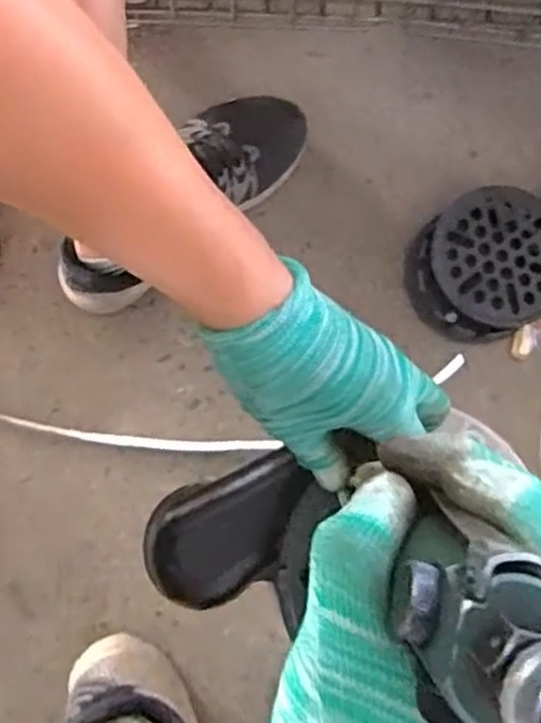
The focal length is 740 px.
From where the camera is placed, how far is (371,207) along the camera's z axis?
2.475 feet

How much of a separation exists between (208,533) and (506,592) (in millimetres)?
325

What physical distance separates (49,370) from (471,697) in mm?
613

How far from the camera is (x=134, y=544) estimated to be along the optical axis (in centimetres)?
74.3

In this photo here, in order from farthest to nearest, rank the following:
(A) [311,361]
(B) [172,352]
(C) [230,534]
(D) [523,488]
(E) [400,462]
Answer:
1. (B) [172,352]
2. (C) [230,534]
3. (A) [311,361]
4. (E) [400,462]
5. (D) [523,488]

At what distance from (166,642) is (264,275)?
508mm

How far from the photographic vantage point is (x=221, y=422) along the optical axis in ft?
2.431

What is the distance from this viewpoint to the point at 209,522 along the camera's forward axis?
497mm

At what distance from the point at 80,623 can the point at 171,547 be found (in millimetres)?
292

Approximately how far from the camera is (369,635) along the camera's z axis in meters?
0.240

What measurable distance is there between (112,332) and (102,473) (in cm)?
13.4

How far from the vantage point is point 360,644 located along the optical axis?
0.241 meters

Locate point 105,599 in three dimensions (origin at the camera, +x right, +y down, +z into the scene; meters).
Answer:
(-0.156, 0.211, 0.741)

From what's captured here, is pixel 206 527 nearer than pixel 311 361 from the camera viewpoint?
No

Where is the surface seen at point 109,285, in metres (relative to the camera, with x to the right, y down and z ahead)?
(-0.145, -0.072, 0.655)

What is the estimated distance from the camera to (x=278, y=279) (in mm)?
351

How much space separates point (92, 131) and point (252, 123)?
0.478m

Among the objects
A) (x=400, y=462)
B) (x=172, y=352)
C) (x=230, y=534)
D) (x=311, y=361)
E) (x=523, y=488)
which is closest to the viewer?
(x=523, y=488)

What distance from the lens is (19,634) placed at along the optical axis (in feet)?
2.430

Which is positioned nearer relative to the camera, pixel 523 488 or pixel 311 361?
pixel 523 488

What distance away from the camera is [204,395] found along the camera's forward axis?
745 millimetres

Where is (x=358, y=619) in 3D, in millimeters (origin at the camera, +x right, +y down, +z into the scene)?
(26, 73, 240)
